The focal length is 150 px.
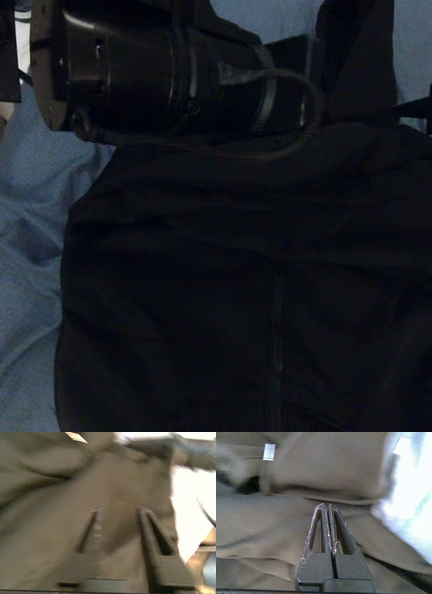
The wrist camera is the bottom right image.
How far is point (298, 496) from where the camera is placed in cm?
15.7

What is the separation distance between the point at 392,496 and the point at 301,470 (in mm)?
116

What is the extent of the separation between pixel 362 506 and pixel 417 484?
0.073m

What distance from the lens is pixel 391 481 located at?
0.605 feet

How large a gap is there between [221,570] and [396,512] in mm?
259

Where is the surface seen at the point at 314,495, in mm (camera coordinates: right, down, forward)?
(-11, -19, 160)

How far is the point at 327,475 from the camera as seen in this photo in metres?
0.150

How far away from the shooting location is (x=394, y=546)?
0.152 metres

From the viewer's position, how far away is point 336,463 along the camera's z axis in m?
0.151

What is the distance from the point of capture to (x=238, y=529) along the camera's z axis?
5.53 inches

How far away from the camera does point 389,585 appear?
5.97 inches

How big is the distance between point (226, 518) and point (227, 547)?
30 mm

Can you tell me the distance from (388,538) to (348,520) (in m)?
0.045

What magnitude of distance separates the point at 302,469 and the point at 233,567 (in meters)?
0.181

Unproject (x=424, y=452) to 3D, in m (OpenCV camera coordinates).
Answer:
(0.117, -0.070, 0.177)

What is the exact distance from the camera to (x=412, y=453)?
0.590 ft

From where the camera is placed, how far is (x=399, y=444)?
0.182 m

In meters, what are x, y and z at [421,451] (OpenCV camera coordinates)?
(0.114, -0.073, 0.177)
